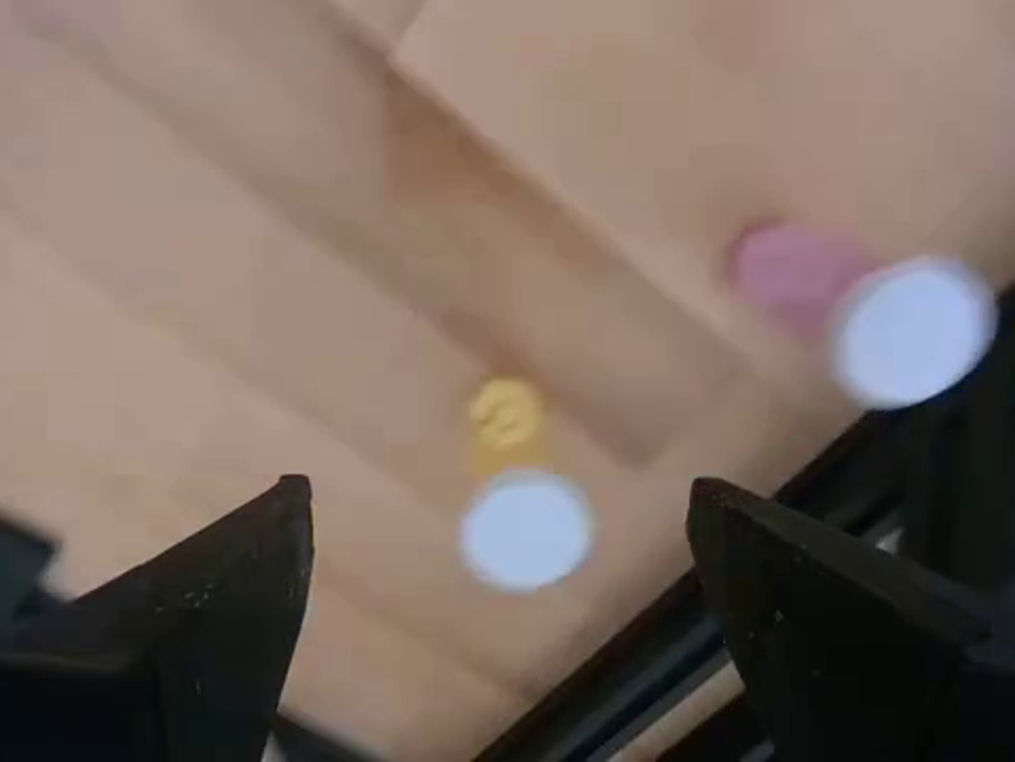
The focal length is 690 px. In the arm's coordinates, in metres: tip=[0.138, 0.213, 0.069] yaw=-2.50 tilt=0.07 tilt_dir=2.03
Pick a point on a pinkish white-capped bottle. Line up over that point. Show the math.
Pinkish white-capped bottle: pixel (895, 318)
Spot straight below the gripper: (492, 318)
Error right in the image: about 0.068 m
Error up in the image: about 0.023 m
Image right, in the arm's axes = (cos(yaw), sin(yaw)) = (cos(-2.50), sin(-2.50)) = (-0.801, -0.598)
Image up, in the arm's axes = (-sin(yaw), cos(yaw)) = (0.598, -0.801)
Move = error right * image right + error up * image up = 0.068 * (-0.801, -0.598) + 0.023 * (0.598, -0.801) = (-0.041, -0.059) m
Goal = tip + move = (0.138, 0.213) + (-0.041, -0.059) = (0.097, 0.154) m
Length of the move = sqrt((-0.041)^2 + (-0.059)^2) = 0.072 m
Lined up before moving (within 0.02 m)? 0.072 >= 0.02, so no
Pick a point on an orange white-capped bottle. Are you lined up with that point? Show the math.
Orange white-capped bottle: pixel (521, 509)
Spot straight below the gripper: (492, 318)
Error right in the image: about 0.004 m
Error up in the image: about -0.017 m
Image right, in the arm's axes = (cos(yaw), sin(yaw)) = (cos(-2.50), sin(-2.50)) = (-0.801, -0.598)
Image up, in the arm's axes = (-sin(yaw), cos(yaw)) = (0.598, -0.801)
Move = error right * image right + error up * image up = 0.004 * (-0.801, -0.598) + (-0.017) * (0.598, -0.801) = (-0.013, 0.011) m
Goal = tip + move = (0.138, 0.213) + (-0.013, 0.011) = (0.125, 0.224) m
Length of the move = sqrt((-0.013)^2 + 0.011^2) = 0.017 m
Lined up (within 0.02 m)? 0.017 < 0.02, so yes
